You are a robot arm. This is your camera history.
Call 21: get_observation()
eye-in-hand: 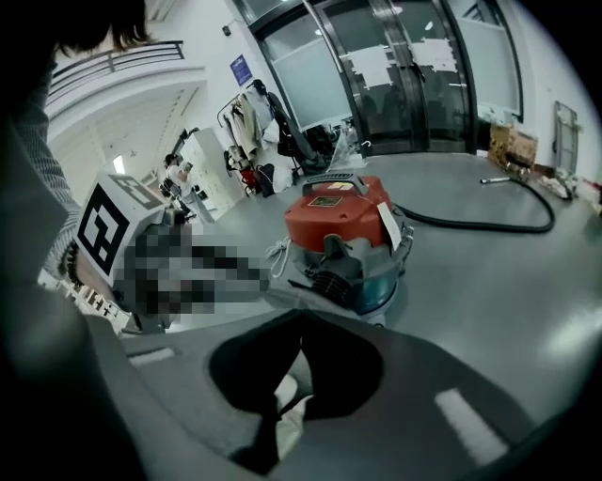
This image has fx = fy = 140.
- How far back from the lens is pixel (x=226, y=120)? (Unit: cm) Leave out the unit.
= 162
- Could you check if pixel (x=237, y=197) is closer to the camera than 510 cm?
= Yes
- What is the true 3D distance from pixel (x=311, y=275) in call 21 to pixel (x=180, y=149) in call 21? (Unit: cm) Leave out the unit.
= 386
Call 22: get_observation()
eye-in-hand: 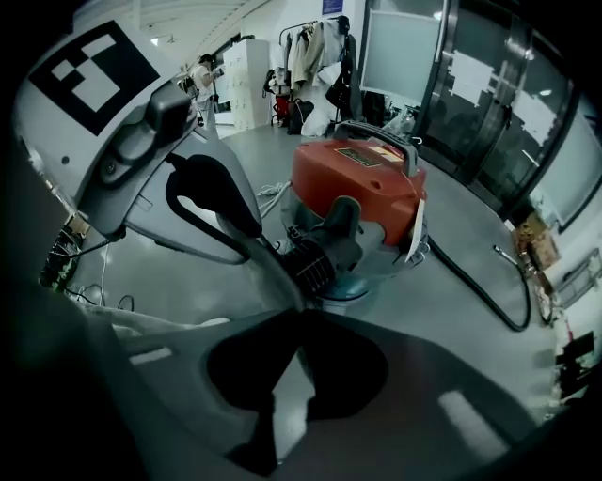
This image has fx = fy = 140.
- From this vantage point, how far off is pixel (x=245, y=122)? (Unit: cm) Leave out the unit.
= 222
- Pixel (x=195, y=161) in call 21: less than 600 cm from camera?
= Yes
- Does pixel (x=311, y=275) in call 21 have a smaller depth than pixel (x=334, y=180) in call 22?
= No
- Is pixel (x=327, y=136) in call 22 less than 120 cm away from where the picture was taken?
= No
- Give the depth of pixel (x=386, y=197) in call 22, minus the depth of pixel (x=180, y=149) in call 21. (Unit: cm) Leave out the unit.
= -208
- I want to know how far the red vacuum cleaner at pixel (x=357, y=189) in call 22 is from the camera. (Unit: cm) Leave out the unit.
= 13
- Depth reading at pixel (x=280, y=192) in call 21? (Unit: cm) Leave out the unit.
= 185
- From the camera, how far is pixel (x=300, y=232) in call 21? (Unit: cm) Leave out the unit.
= 26
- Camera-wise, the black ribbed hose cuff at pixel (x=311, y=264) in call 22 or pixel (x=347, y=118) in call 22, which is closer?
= black ribbed hose cuff at pixel (x=311, y=264) in call 22
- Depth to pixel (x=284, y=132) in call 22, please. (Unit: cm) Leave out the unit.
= 163
